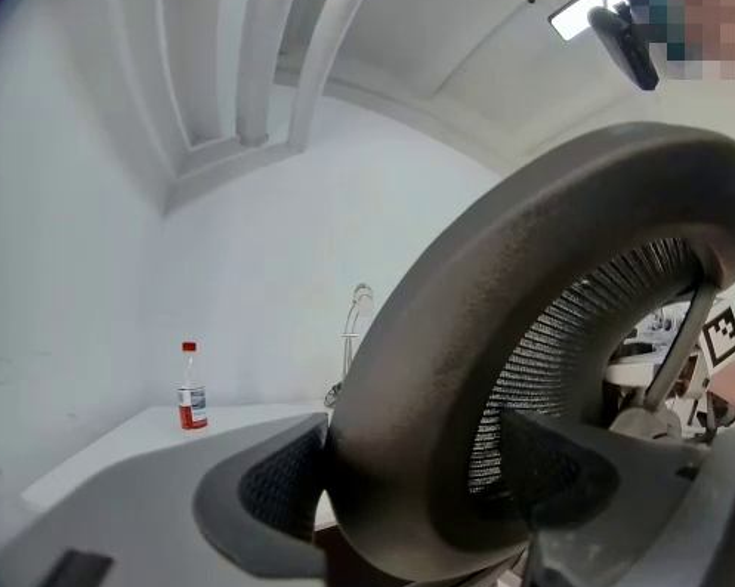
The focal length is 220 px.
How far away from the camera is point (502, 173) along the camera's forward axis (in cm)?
184.1

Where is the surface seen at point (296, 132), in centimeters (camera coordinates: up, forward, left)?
(73.2, 90.9, 34.7)

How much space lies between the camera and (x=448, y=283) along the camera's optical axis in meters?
0.073

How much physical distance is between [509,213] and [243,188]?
1102 mm

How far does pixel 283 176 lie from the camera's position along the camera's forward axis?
964 mm

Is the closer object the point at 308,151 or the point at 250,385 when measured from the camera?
the point at 250,385

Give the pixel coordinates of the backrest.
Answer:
[555,302]

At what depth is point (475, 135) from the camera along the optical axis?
72.48 inches

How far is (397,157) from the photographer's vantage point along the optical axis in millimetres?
1228

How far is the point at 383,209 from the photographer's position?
111.3 cm

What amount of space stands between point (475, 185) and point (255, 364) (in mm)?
1770

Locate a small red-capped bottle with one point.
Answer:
(192, 388)

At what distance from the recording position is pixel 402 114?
1.516 meters

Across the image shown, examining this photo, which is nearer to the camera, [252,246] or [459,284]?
[459,284]

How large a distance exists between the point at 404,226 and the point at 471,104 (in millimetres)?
2000

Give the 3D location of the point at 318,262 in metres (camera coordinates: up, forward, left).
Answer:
(0.131, 0.946, 0.206)

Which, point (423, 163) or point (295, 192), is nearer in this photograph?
point (295, 192)

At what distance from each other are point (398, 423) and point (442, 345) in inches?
1.30

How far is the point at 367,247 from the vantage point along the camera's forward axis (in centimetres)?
103.9
